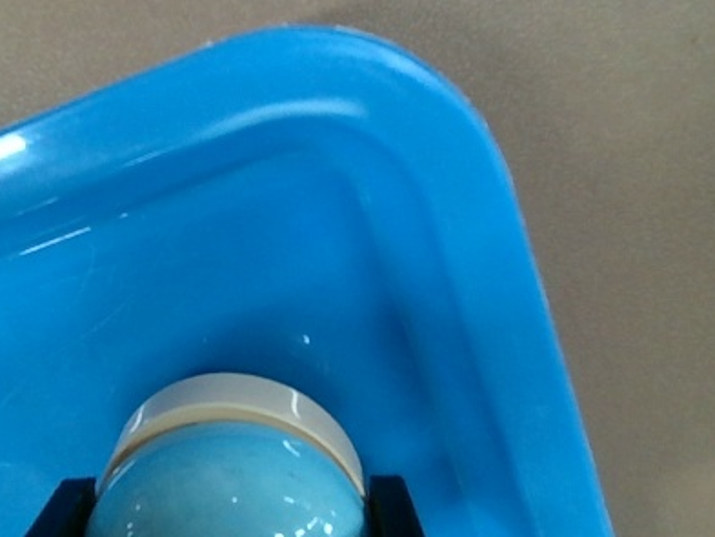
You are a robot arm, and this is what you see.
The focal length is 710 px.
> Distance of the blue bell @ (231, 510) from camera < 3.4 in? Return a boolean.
false
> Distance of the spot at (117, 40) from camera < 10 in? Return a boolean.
true
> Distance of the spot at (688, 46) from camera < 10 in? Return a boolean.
true
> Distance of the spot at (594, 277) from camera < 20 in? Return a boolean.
true
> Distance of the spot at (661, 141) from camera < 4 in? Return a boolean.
false
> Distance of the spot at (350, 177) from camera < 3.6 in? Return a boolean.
false
